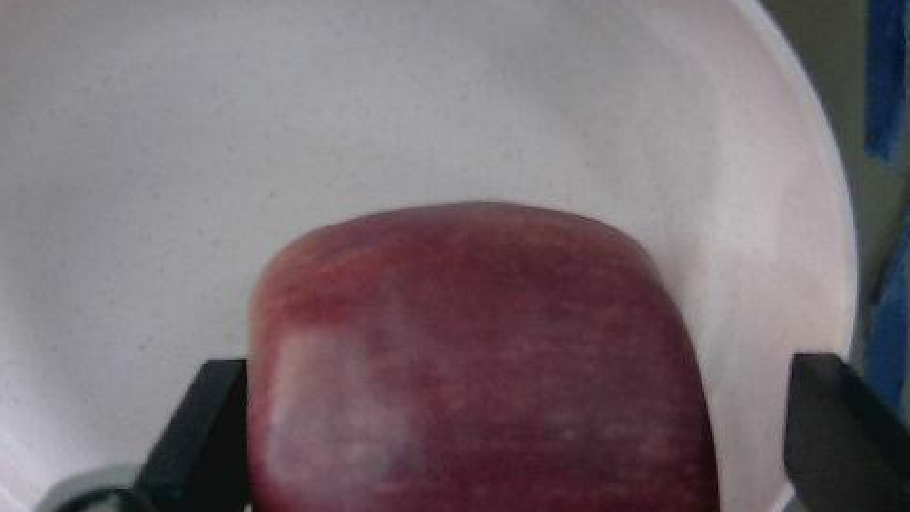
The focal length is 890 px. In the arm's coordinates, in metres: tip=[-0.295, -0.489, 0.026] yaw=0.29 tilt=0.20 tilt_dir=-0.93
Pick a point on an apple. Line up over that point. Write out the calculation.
Apple: at (482, 436)
Spot straight below the gripper: (517, 378)
Offset right in the image: about -0.010 m
Offset up in the image: about 0.020 m, after correcting for the viewing angle (in raw pixels, the point is below the landing spot)
Image right, in the arm's axes = (cos(yaw), sin(yaw)) = (cos(0.29), sin(0.29)) = (0.958, 0.286)
Image up, in the arm's axes = (-sin(yaw), cos(yaw)) = (-0.286, 0.958)
Move = offset right * image right + offset up * image up = -0.010 * (0.958, 0.286) + 0.020 * (-0.286, 0.958) = (-0.015, 0.016) m
Target = tip + move = (-0.295, -0.489) + (-0.015, 0.016) = (-0.310, -0.473) m
Distance to move = sqrt((-0.015)^2 + 0.016^2) = 0.022 m
Lined up before moving (within 0.02 m)? 0.022 >= 0.02, so no
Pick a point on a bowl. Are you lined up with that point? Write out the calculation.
Bowl: at (174, 27)
Spot straight below the gripper: (517, 378)
Offset right in the image: about -0.058 m
Offset up in the image: about 0.060 m
Image right, in the arm's axes = (cos(yaw), sin(yaw)) = (cos(0.29), sin(0.29)) = (0.958, 0.286)
Image up, in the arm's axes = (-sin(yaw), cos(yaw)) = (-0.286, 0.958)
Move = offset right * image right + offset up * image up = -0.058 * (0.958, 0.286) + 0.060 * (-0.286, 0.958) = (-0.073, 0.041) m
Target = tip + move = (-0.295, -0.489) + (-0.073, 0.041) = (-0.368, -0.448) m
Distance to move = sqrt((-0.073)^2 + 0.041^2) = 0.084 m
Lined up (within 0.02 m)? 0.084 >= 0.02, so no
